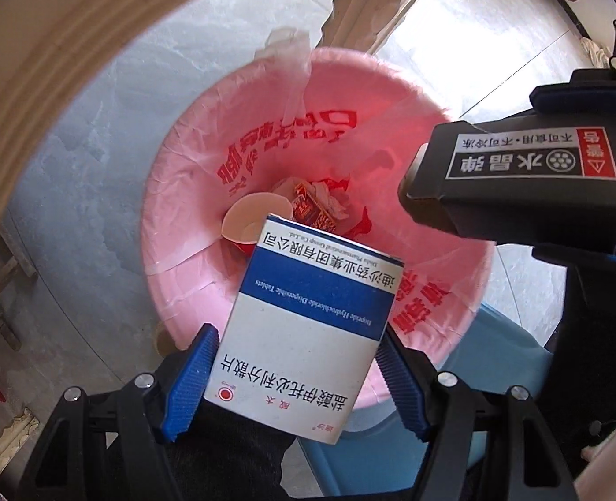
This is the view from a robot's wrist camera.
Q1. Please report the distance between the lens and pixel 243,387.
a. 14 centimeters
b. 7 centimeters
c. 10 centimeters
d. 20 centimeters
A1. c.

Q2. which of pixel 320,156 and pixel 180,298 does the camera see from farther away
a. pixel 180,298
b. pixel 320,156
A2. b.

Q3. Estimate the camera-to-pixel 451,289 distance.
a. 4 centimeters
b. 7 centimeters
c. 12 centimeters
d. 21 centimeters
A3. d.

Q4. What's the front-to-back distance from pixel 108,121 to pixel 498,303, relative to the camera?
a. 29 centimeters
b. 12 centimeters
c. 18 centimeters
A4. c.

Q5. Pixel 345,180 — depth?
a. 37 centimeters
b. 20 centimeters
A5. a.

